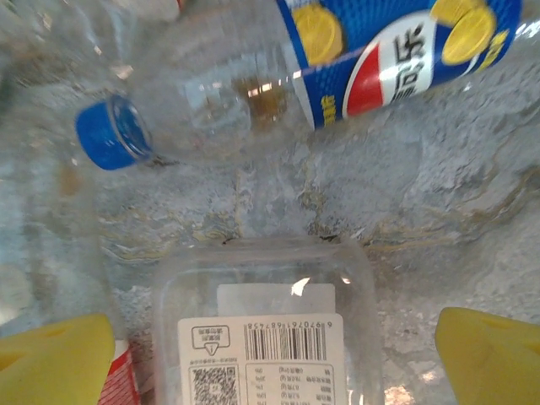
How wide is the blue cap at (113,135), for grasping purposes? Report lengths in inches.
Approximately 1.0 inches
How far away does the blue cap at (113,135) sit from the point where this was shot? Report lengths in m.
Approximately 0.136 metres
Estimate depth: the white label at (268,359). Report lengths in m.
Approximately 0.118 metres
